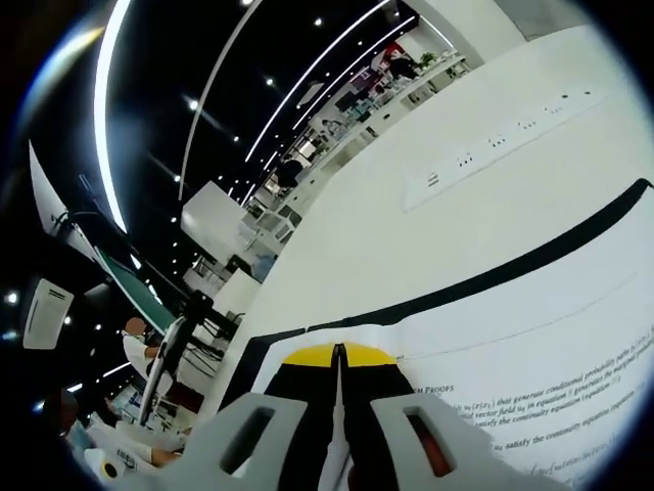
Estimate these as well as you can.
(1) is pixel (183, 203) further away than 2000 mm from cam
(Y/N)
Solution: Y
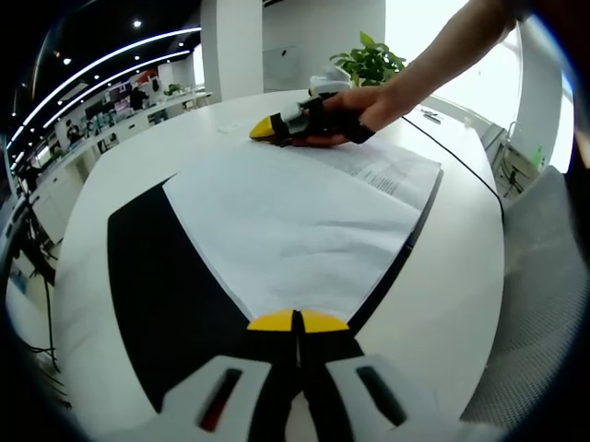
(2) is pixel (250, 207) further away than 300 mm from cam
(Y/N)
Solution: N
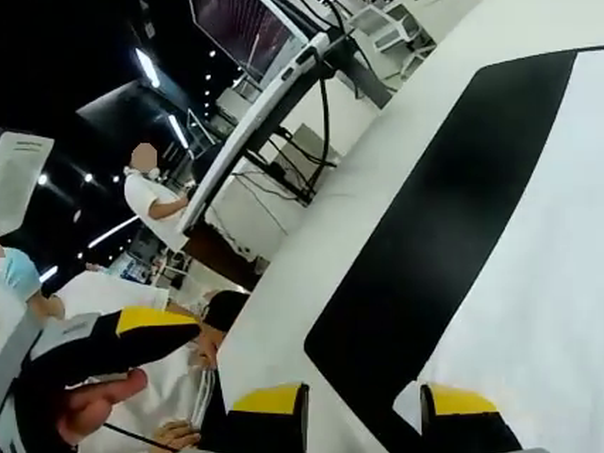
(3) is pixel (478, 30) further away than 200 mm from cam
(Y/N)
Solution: Y
